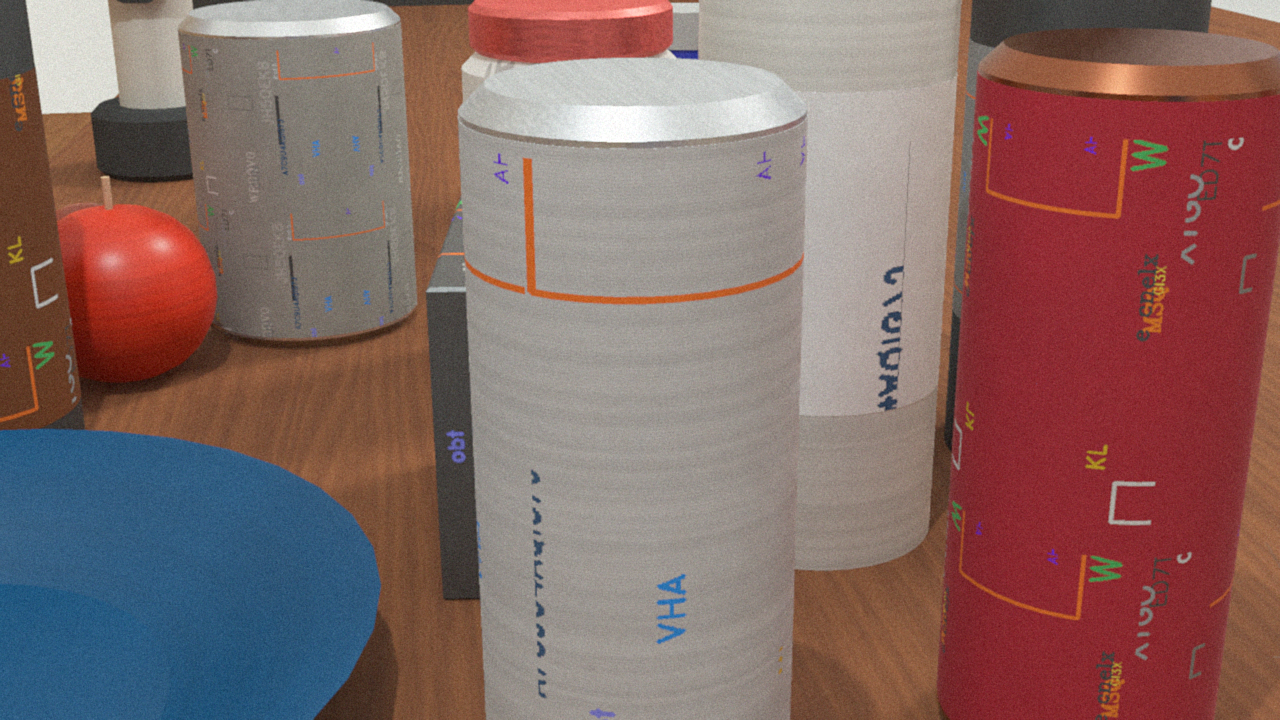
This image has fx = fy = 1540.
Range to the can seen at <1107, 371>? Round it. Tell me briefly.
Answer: Approximately 0.26 meters.
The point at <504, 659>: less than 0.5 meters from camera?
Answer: yes
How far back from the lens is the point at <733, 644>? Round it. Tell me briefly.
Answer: Its depth is about 0.24 meters.
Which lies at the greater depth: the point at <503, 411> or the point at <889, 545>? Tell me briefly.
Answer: Probably the point at <889, 545>.
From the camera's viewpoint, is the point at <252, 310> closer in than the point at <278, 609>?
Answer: no
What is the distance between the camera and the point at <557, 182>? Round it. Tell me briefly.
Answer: The point at <557, 182> sits about 0.21 meters away.
